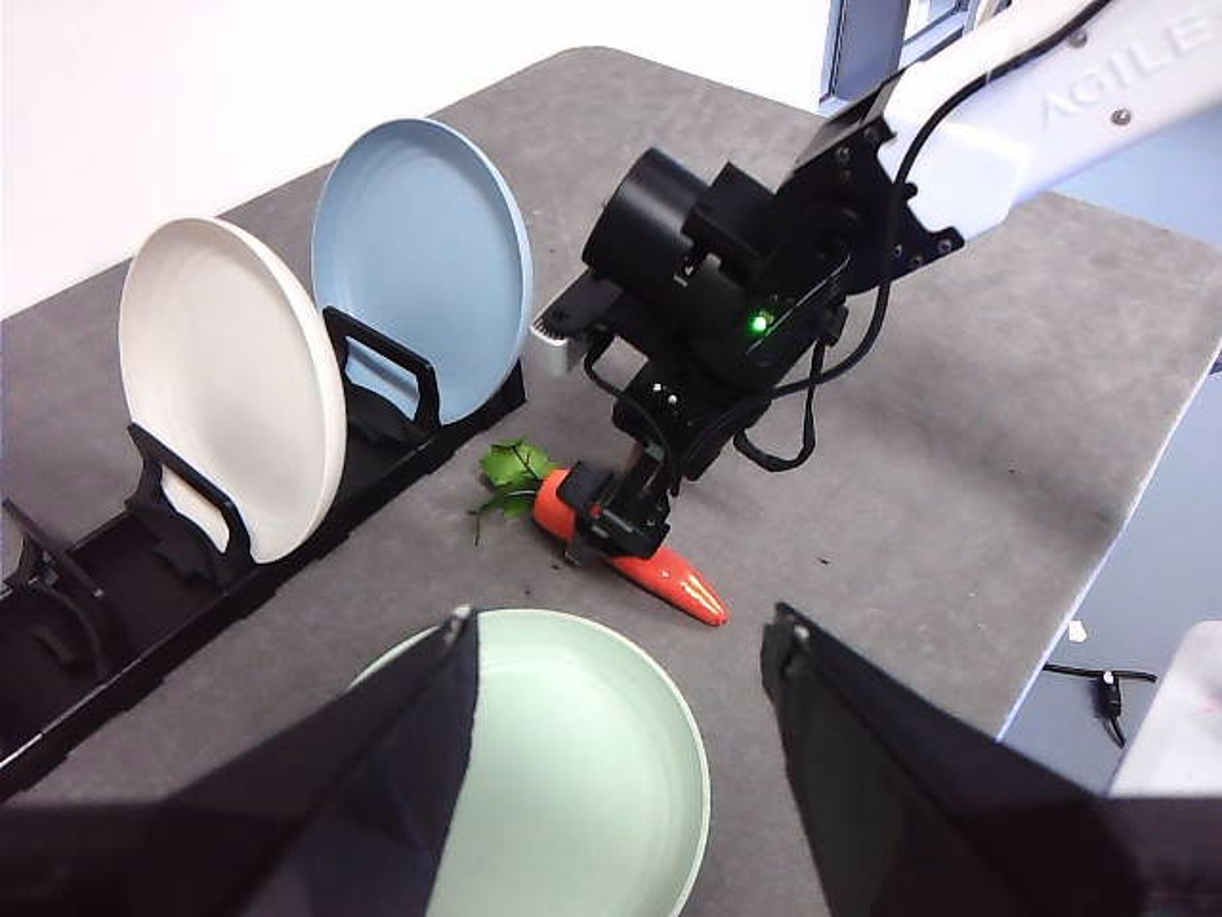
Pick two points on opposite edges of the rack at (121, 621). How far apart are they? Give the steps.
Physical span ≈ 13.4 cm
Opposite edges: (137, 424), (270, 596)
Span in pixels = √((270 - 137)² + (596 - 424)²) = 217 px
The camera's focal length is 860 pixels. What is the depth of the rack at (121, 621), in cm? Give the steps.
Distance from the camera = focal length · physical span / span in pixels = 860 · 13.4 / 217 = 53.1 cm
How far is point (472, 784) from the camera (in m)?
0.44
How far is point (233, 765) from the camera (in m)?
0.09
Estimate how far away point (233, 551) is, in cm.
49.6
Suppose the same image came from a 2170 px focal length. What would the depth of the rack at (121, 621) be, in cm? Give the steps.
Distance from the camera = focal length · physical span / span in pixels = 2170 · 13.4 / 217 = 134.0 cm
